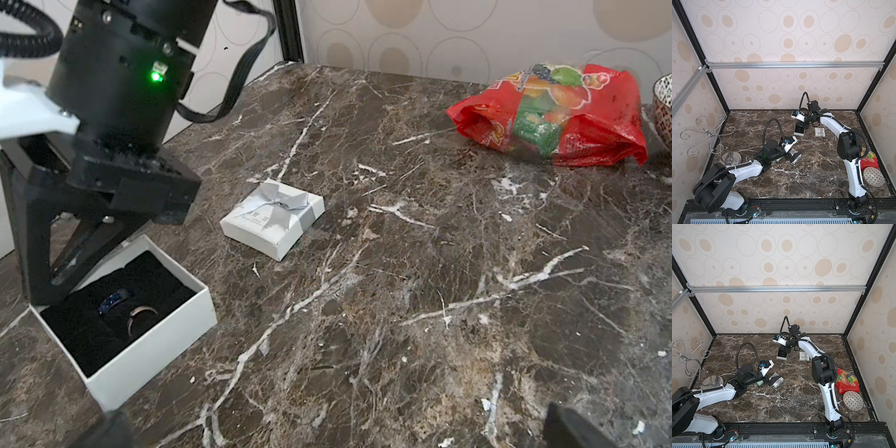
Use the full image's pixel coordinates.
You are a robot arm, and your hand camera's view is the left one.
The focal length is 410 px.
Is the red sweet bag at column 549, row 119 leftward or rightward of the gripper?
right
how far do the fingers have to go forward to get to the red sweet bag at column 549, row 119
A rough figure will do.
35 cm
